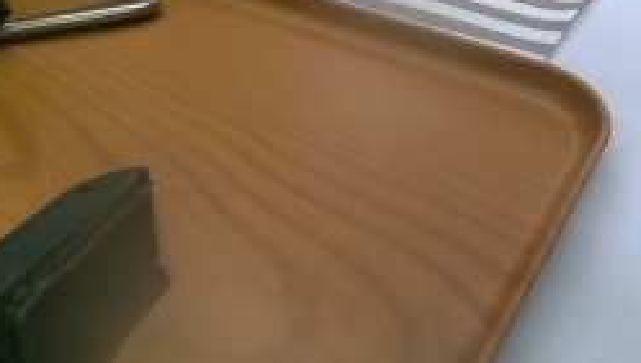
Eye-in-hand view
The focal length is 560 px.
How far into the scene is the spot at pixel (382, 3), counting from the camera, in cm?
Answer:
~28 cm
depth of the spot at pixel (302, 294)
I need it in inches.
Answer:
~6 in
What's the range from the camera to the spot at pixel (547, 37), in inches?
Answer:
~10 in
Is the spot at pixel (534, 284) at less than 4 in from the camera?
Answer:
No
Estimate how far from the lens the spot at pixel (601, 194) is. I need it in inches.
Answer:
~7 in
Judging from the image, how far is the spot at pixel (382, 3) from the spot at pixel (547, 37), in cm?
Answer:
~8 cm
